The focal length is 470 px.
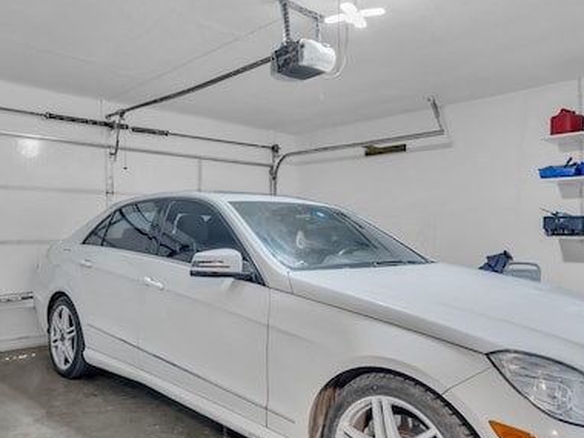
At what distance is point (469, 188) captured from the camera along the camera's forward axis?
18.8 feet

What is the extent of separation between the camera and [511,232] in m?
5.38

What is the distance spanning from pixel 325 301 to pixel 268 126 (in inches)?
218

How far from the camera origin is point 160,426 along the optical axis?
2660 millimetres

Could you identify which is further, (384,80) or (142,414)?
(384,80)

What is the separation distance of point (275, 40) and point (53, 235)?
10.4 feet

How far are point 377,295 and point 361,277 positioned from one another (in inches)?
10.6

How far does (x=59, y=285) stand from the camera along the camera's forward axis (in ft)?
11.1

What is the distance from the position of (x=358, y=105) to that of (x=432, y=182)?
1.34m

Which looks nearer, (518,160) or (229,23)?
(229,23)

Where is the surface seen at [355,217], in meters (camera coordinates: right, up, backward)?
(0.39, 0.00, -2.93)

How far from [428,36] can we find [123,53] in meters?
2.47

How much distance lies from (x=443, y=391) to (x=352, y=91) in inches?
168

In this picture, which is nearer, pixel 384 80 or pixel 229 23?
pixel 229 23

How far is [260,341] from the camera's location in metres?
1.97

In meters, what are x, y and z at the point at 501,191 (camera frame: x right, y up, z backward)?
(2.37, 0.30, -5.47)

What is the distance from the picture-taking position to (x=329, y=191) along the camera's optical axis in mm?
7148

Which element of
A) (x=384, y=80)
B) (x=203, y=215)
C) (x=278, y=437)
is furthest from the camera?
(x=384, y=80)

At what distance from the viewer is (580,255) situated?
4921mm

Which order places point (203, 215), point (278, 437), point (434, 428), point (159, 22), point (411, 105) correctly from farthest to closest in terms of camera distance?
point (411, 105), point (159, 22), point (203, 215), point (278, 437), point (434, 428)

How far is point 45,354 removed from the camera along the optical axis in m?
4.35

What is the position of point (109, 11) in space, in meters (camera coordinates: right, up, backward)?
(-1.24, 1.40, -3.22)

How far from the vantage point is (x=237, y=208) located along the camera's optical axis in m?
2.49
